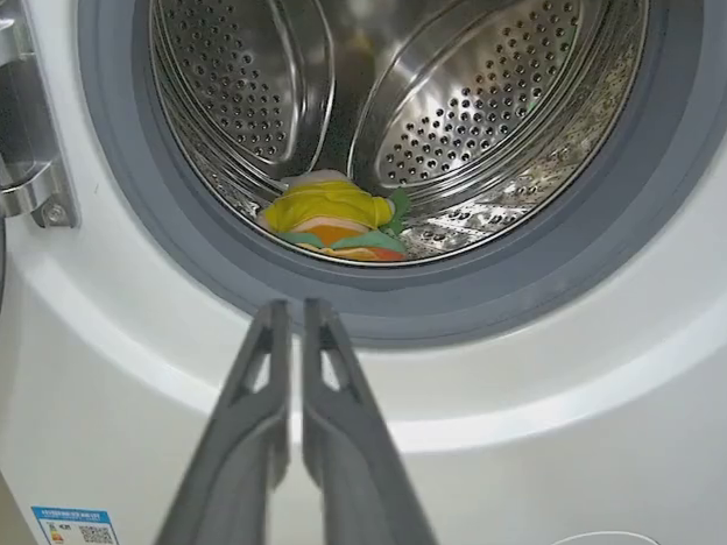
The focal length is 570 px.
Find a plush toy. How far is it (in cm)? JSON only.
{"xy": [340, 220], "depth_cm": 52.6}
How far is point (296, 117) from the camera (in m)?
0.700
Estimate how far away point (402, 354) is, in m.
0.392
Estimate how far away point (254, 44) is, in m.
0.659
